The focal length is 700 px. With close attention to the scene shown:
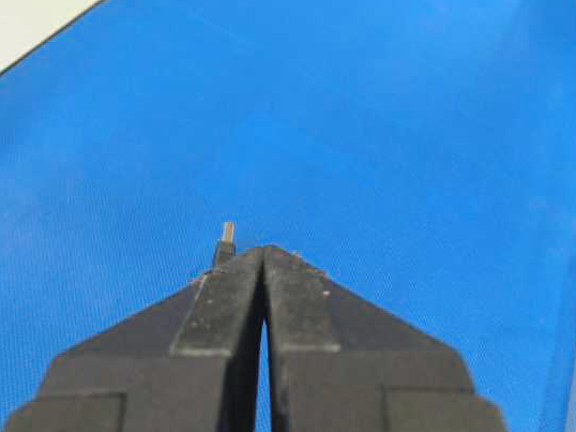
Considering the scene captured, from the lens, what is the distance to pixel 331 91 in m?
0.38

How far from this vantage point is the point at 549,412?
26.2 centimetres

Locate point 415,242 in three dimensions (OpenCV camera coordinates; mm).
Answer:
(57, 12, 310)

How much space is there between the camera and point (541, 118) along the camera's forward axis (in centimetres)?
39.3

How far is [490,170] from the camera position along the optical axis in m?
0.35

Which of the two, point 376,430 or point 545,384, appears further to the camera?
point 545,384

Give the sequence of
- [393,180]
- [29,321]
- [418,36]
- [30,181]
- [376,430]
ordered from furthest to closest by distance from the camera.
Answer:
[418,36] → [393,180] → [30,181] → [29,321] → [376,430]

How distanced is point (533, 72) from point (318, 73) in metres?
0.14

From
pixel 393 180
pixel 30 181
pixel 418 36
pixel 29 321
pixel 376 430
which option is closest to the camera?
pixel 376 430

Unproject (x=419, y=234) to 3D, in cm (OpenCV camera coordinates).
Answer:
(5.9, 0.8, 31.4)

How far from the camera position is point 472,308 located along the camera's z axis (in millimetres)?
290

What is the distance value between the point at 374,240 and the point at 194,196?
3.21 inches

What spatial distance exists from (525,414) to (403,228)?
0.10 m

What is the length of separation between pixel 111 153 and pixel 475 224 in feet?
0.56

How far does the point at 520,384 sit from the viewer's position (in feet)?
0.88

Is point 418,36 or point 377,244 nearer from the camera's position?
point 377,244

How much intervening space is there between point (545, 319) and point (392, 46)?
0.641 ft

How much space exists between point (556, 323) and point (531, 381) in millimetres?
34

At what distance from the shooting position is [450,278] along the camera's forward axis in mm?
299

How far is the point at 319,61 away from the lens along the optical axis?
0.39 m

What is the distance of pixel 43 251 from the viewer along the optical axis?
0.27 metres

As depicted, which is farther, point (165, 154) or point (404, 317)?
point (165, 154)

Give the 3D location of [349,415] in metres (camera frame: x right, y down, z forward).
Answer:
(0.006, 0.021, 0.072)
